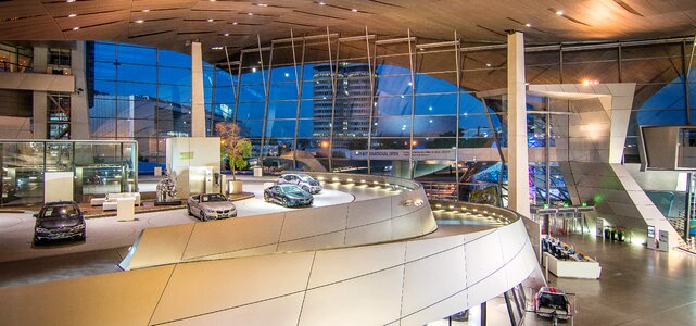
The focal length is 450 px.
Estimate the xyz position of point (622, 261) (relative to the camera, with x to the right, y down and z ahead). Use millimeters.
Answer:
(12462, 4458, 20438)

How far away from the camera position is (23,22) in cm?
1614

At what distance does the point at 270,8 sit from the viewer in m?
21.0

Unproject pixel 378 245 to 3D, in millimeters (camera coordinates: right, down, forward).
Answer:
(532, 1434, 7883)

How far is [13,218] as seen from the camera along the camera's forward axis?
14.8 metres

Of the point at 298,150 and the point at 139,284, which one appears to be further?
the point at 298,150

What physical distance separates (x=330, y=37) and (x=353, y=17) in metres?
6.63

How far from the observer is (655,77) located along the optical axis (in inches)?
939

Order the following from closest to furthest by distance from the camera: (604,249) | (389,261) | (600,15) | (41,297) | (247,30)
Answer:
(41,297)
(389,261)
(600,15)
(604,249)
(247,30)

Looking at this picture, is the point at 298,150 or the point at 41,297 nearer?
the point at 41,297

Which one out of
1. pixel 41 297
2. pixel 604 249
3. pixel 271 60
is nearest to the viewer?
pixel 41 297

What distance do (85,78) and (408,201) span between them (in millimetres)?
27487

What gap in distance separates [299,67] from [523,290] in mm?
22197

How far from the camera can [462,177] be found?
26891 mm

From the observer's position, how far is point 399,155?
28438 mm

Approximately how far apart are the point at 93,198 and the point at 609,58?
26583mm

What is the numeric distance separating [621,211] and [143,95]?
111 feet

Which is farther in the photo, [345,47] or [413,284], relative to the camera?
[345,47]

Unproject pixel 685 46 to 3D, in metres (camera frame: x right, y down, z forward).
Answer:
(17.31, -5.98, 23.09)

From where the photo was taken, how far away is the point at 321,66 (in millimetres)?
31500

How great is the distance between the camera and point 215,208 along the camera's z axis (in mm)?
14602

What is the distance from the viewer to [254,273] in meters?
6.58

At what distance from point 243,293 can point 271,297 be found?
1.47ft
